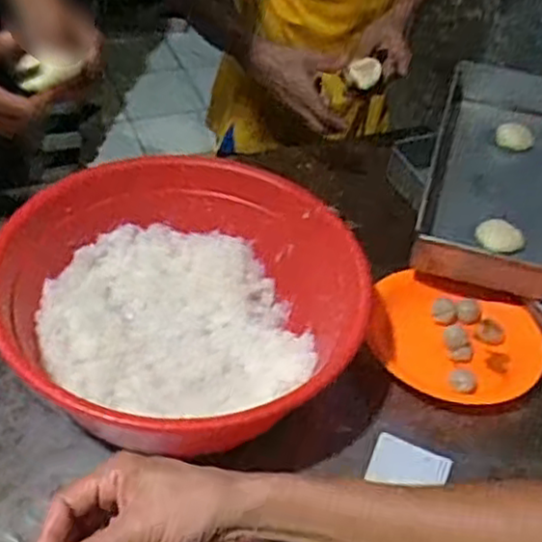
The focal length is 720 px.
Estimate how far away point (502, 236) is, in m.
0.958
